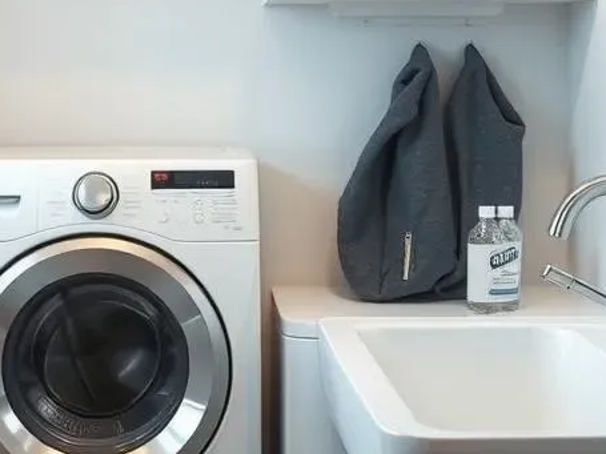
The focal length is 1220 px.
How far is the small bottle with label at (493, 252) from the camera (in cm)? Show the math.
Endpoints: (493, 205), (493, 312)
Real size ≈ 21.6 cm
Size in pixels = 312 - 205 = 107 px
Depth = focal length · real size / size in pixels = 1220 · 21.6 / 107 = 246.3 cm
